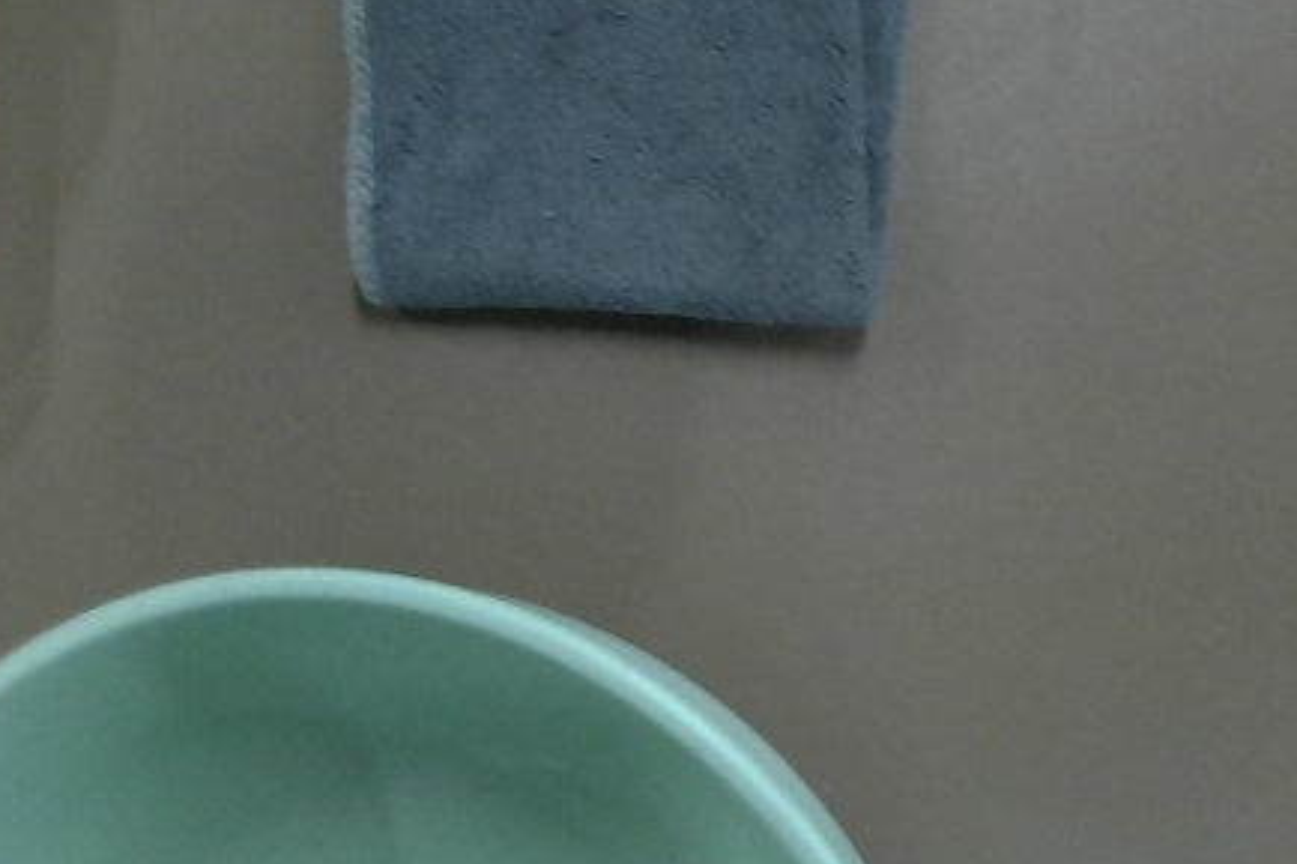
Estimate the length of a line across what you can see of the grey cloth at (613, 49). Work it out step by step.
Actual span ≈ 12.9 cm
Edges: (345, 36), (897, 63)
Apparent span = √((897 − 345)² + (63 − 36)²) = 553 px
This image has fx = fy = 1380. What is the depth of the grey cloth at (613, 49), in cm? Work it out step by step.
Depth = focal length × actual span / apparent span = 1380 × 12.9 / 553 = 32.2 cm
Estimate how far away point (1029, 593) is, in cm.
32.7
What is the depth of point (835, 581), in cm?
32.8
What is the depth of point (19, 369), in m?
0.33
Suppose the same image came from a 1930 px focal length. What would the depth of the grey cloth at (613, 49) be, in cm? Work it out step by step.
Depth = focal length × actual span / apparent span = 1930 × 12.9 / 553 = 45.0 cm
